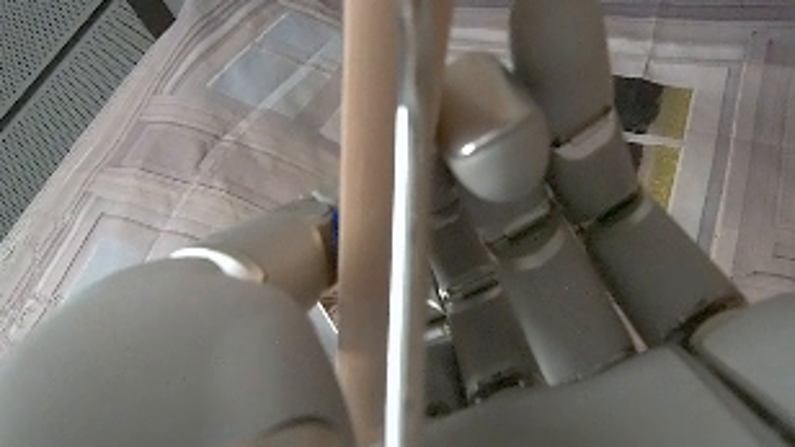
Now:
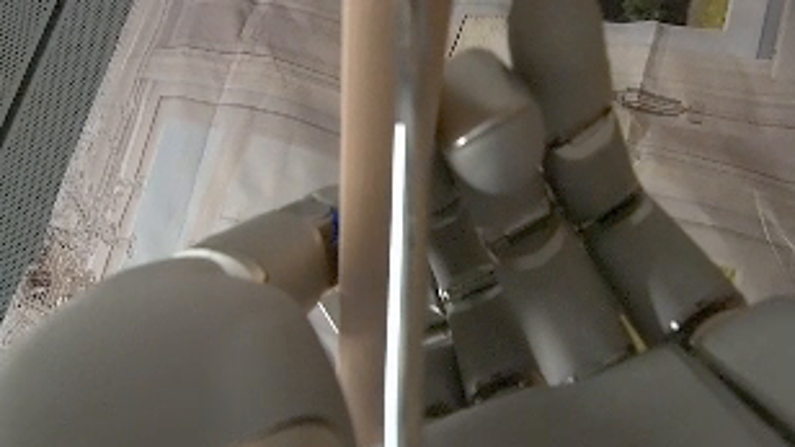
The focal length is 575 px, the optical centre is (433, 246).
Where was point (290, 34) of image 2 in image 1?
[250, 173]
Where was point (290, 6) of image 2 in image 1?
[254, 147]
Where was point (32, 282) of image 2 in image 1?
out of view
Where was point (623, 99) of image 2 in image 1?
hidden
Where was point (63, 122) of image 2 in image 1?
out of view
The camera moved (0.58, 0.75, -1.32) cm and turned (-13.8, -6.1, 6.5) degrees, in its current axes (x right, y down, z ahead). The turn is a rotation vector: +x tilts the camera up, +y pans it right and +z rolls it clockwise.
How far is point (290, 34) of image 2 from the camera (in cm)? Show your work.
Match in image 1: (250, 173)
Lens distortion: small, but non-square pixels can throw off triangulation
Depth by eye ≈ 56.2 cm
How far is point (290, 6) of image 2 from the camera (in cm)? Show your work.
Match in image 1: (254, 147)
Lens distortion: small, but non-square pixels can throw off triangulation
Depth by eye ≈ 57.8 cm
